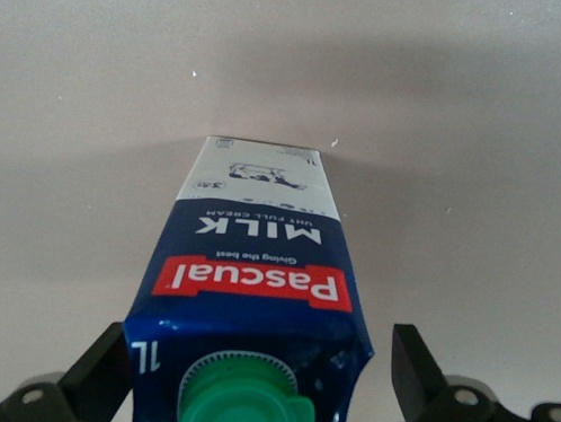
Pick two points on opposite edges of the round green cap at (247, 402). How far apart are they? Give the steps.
Real size ≈ 3.4 cm
Edges: (179, 402), (311, 402)
Size in pixels = 311 - 179 = 132 px
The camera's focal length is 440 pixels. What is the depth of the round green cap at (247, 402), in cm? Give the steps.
Distance = focal length * real size / size in pixels = 440 * 3.4 / 132 = 11.3 cm
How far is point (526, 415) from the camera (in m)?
0.384
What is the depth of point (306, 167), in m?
0.253
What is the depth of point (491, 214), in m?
0.320
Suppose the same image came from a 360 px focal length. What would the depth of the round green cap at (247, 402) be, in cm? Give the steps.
Distance = focal length * real size / size in pixels = 360 * 3.4 / 132 = 9.3 cm
